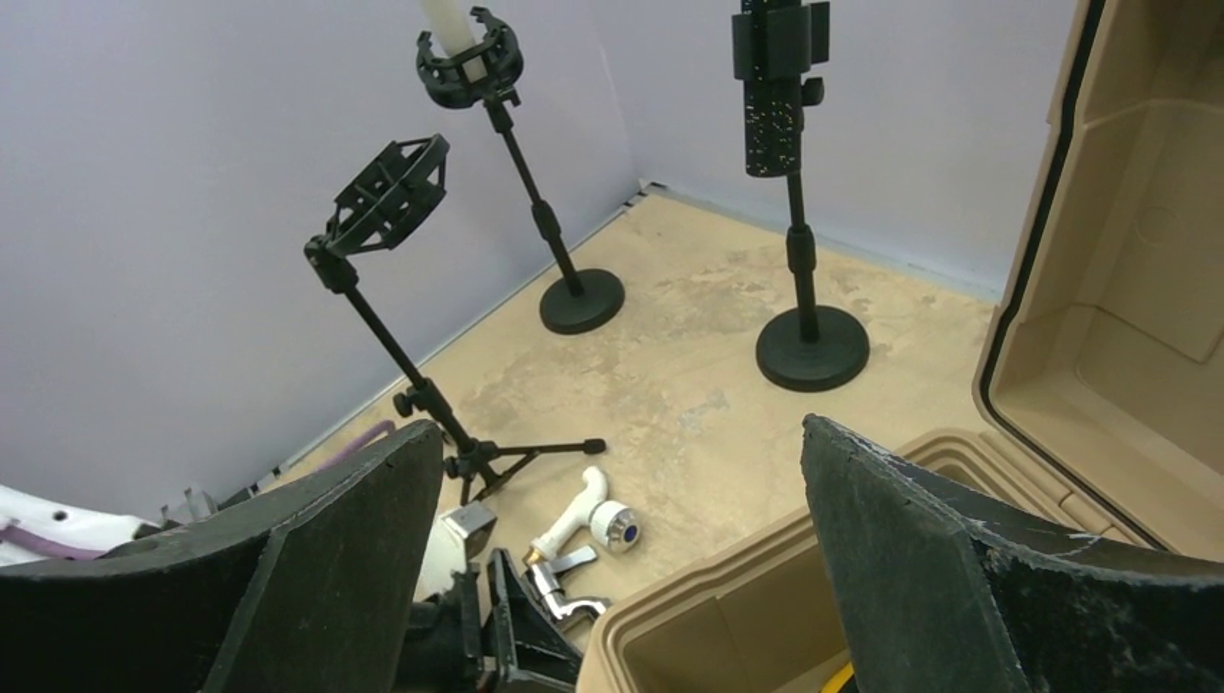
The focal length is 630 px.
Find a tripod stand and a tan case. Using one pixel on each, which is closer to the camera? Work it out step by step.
Tripod stand: pixel (583, 296), depth: about 77.6 cm
Tan case: pixel (1099, 389), depth: about 29.5 cm
Comparison: 29.5 < 77.6
Closer: tan case
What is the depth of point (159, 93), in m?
0.58
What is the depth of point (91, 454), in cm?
65.6
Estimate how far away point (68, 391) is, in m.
0.62
